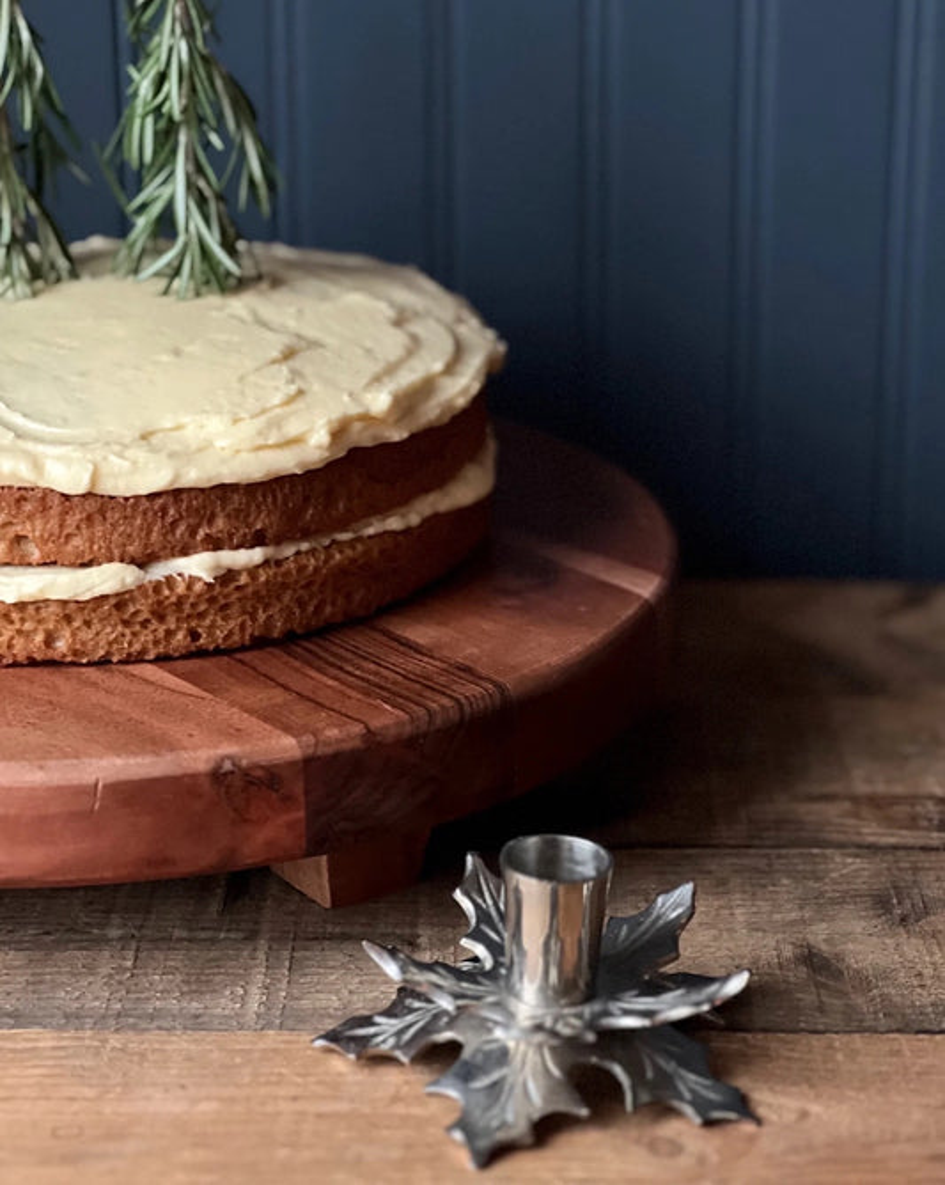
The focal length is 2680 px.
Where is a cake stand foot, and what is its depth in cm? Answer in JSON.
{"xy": [359, 870], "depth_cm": 64.8}
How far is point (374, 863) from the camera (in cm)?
64.9
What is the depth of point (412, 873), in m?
0.658
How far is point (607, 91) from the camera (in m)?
0.843
